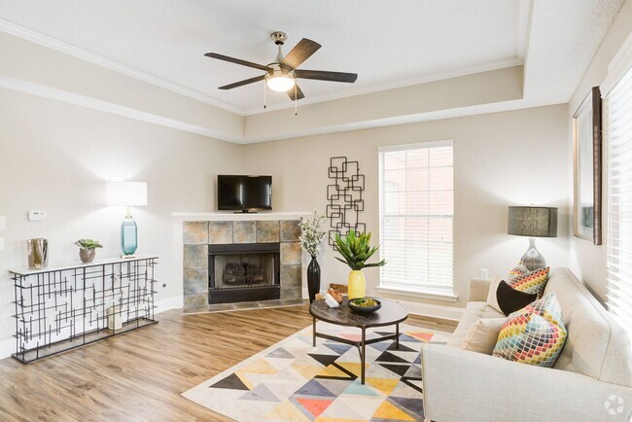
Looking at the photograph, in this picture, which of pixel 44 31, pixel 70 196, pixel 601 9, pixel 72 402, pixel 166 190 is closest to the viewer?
pixel 601 9

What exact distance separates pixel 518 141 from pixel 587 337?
2.99 meters

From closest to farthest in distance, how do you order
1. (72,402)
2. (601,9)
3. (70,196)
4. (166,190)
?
(601,9), (72,402), (70,196), (166,190)

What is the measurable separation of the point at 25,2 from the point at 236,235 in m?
3.34

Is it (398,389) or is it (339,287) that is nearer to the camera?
(398,389)

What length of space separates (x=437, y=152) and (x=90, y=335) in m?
4.54

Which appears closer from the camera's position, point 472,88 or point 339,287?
point 472,88

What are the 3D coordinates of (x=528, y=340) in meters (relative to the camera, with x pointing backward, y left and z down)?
(-1.69, -1.01, 0.62)

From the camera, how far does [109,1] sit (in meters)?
2.66

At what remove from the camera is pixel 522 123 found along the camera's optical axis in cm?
398

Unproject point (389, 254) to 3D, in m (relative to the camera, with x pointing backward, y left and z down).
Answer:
(-4.87, -1.01, 0.59)

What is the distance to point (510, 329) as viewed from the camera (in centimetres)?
177

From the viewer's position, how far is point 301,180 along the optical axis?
5516 mm

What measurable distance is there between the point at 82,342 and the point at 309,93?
153 inches

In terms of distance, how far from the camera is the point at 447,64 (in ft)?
12.4

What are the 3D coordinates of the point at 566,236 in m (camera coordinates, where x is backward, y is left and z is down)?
(-3.77, -2.66, 0.27)

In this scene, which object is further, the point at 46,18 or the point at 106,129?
the point at 106,129

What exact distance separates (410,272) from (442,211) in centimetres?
91

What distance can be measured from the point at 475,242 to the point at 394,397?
238 centimetres

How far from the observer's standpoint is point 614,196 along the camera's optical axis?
86.2 inches

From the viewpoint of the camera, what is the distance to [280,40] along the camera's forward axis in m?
3.16

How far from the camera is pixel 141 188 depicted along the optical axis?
412 centimetres

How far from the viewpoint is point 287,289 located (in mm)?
5320
